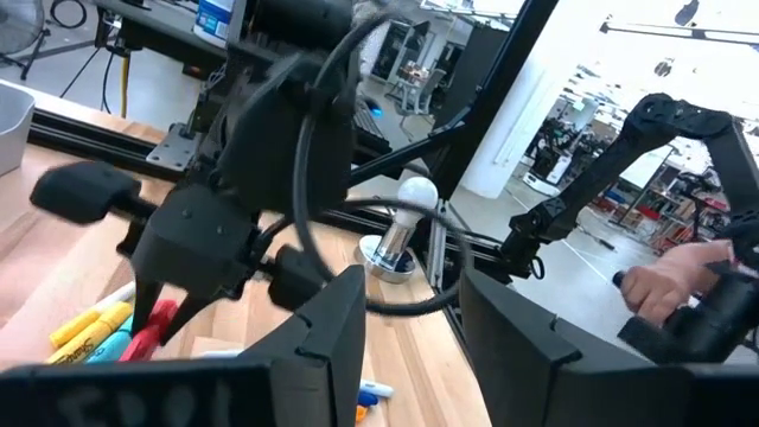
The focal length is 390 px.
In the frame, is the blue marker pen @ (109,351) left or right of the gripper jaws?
left
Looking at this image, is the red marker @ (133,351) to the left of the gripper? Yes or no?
yes
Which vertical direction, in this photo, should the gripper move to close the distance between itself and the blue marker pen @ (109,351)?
down
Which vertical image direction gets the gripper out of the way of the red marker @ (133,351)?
up
